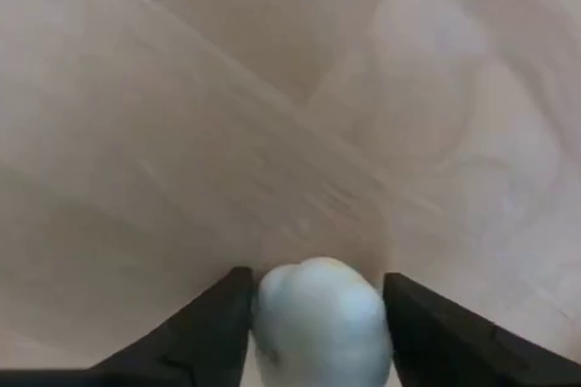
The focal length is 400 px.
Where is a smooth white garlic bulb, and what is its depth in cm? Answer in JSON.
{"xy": [320, 327], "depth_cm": 8.9}
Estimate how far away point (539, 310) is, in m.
0.13
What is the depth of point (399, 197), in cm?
9.7
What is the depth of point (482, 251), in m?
0.11
